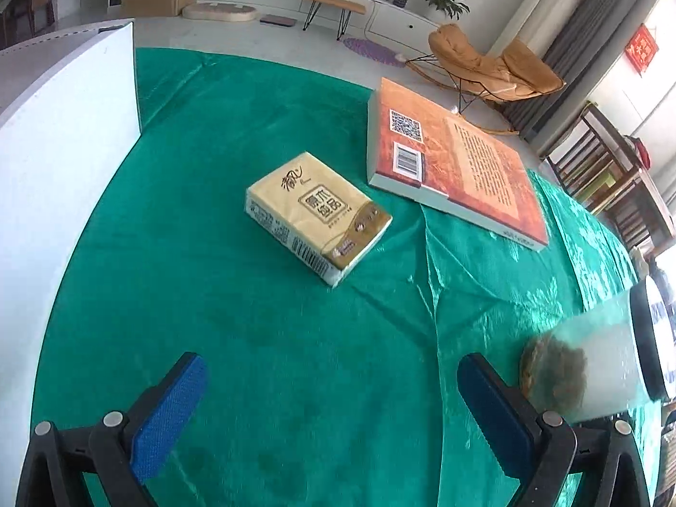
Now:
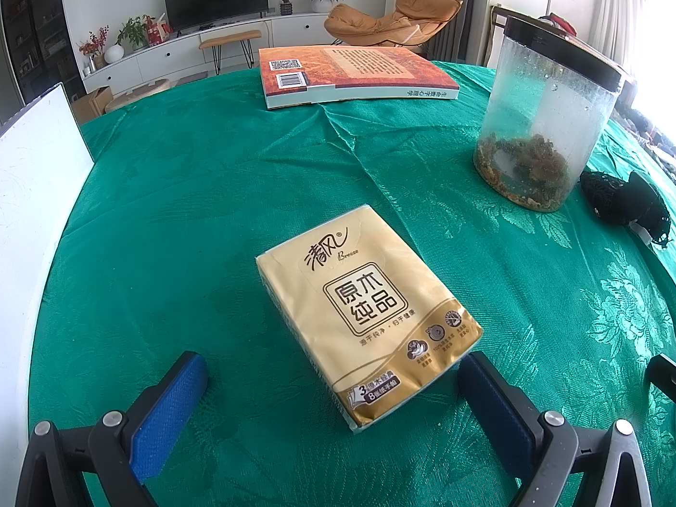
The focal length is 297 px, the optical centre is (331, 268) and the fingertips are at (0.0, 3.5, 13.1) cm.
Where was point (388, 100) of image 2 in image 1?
[482, 230]
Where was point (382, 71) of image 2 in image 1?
[494, 195]
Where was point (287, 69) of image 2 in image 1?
[408, 138]
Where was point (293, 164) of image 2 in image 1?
[374, 306]
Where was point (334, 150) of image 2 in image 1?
[418, 302]
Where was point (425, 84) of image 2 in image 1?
[523, 231]
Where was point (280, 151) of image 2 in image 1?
[366, 274]
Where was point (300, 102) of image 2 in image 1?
[405, 195]
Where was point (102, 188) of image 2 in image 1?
[141, 192]
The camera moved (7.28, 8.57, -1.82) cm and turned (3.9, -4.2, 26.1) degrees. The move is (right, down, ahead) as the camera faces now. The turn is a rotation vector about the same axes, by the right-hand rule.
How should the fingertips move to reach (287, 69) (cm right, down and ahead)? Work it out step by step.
Match in image 1: (408, 138)
Lens distortion: too large to triangulate
Depth ≈ 24.8 cm
Right of the camera ≈ -4.4 cm
Down from the camera ≈ -20.1 cm
Offset = (right, down, depth) − fingertips = (-4.4, -20.1, 24.8) − (0.0, 3.5, 13.1) = (-4.4, -23.6, 11.7) cm
Between the fingers? no
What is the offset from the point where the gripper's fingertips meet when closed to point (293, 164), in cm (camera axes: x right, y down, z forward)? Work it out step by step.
Match in image 1: (374, 306)
Lens distortion: small
With the camera's turn undone = (374, 306) rotated by (-3.9, 4.2, -26.1) degrees = (414, 298)
Disparity in y = 298 − 164 = 134 px
Pixels from centre = 298 − 268 = 30 px
Depth = (focal length × move down − pixels from centre × move ahead) ÷ disparity = (297 × 8.57 − 30 × (-1.82)) ÷ 134 = (2545.29 − (-54.6)) ÷ 134 = 2599.89 ÷ 134 = 19.4 cm
Right of the camera ≈ -2.6 cm
Down from the camera ≈ -7.1 cm
Offset = (right, down, depth) − fingertips = (-2.6, -7.1, 19.4) − (0.0, 3.5, 13.1) = (-2.6, -10.6, 6.3) cm
Between the fingers? no
